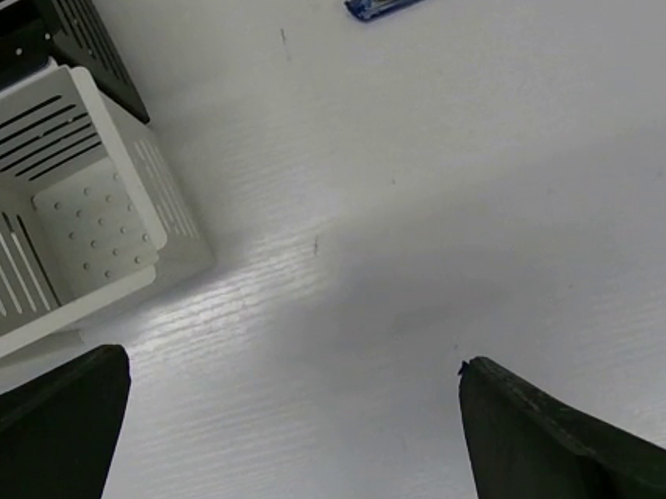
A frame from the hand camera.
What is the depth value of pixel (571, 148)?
about 312 mm

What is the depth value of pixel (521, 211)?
about 312 mm

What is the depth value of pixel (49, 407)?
about 104 mm

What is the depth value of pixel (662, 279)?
about 310 mm

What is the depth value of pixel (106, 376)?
about 134 mm

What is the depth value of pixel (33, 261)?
about 288 mm

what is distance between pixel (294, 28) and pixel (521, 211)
about 146 mm

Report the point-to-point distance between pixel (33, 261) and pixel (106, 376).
about 181 mm

